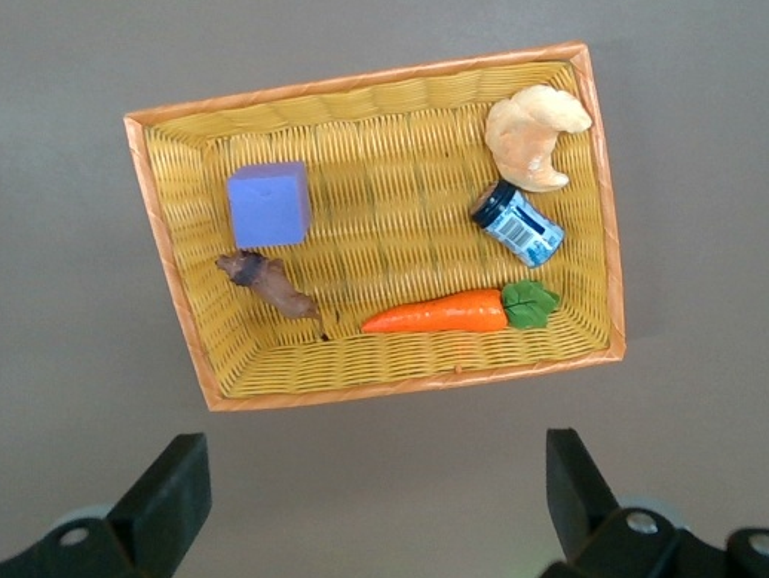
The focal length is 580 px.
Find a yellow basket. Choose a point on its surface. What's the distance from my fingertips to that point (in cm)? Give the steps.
Where the fingertips would meet: at (380, 439), depth ≈ 16.4 cm
Yellow basket: at (164, 189), depth ≈ 49.9 cm
Forward = object depth − fingertip depth = 49.9 − 16.4 = 33.5 cm
Right of the fingertips ≈ -21.0 cm
Down from the fingertips ≈ -9.5 cm
Distance = √(forward² + right² + down²) = √(33.5² + (-21.0)² + (-9.5)²) = 40.7 cm
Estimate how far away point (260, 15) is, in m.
0.525
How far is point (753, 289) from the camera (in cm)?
57.0
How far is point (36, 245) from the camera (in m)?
0.576
